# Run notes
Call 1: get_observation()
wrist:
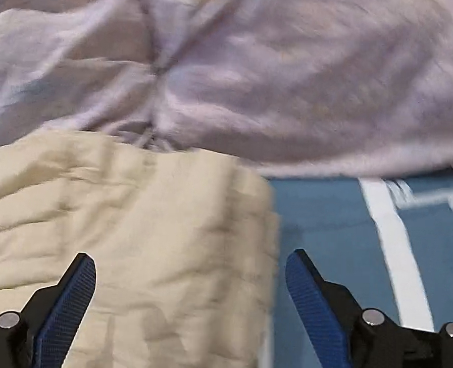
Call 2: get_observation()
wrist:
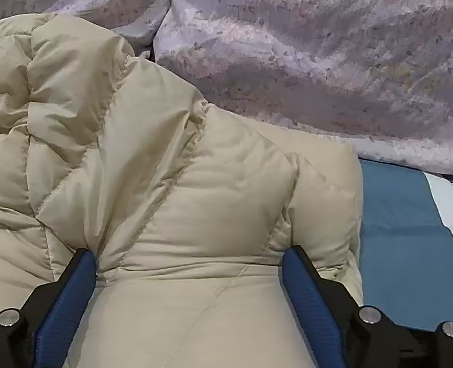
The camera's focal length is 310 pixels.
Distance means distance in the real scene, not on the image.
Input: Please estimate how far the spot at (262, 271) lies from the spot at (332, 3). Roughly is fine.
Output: Just about 7 inches.
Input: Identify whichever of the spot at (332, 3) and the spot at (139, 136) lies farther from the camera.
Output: Farther: the spot at (332, 3)
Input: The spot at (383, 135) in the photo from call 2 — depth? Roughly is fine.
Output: Somewhere near 9 inches.
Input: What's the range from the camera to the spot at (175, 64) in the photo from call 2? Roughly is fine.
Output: The spot at (175, 64) in the photo from call 2 sits about 9 inches away.
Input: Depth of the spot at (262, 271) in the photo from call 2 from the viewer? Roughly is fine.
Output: Roughly 4 inches from the viewpoint.
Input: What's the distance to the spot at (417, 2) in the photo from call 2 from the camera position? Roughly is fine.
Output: The camera is 6 inches from the spot at (417, 2) in the photo from call 2.
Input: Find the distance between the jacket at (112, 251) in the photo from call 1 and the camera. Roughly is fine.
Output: It's roughly 7 inches from the lens.
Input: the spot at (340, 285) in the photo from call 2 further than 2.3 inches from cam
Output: Yep
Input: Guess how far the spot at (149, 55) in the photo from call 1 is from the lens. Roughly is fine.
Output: 14 inches, roughly.
